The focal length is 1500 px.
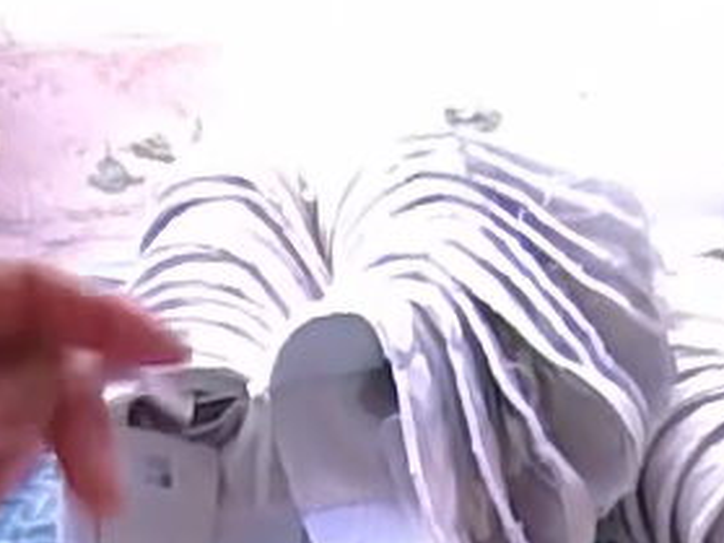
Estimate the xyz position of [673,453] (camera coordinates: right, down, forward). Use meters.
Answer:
(0.195, 0.117, 0.982)

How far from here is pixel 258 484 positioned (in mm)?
936

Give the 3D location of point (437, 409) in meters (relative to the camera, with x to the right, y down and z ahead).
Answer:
(0.040, 0.076, 0.830)

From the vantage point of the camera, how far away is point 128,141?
136.6 cm

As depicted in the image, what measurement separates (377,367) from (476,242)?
0.337ft

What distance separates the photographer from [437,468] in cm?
80.8

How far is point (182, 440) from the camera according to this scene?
37.99 inches

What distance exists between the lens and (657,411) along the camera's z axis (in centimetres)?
100.5

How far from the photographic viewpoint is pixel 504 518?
823 millimetres

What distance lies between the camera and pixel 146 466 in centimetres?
96.1

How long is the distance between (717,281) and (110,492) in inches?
33.67

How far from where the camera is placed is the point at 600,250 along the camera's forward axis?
3.448 ft

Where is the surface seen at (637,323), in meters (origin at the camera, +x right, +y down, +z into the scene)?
(0.178, 0.036, 1.022)

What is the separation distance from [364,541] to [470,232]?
211mm

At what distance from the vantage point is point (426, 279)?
90.4 cm

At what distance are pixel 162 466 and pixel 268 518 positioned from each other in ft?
0.273
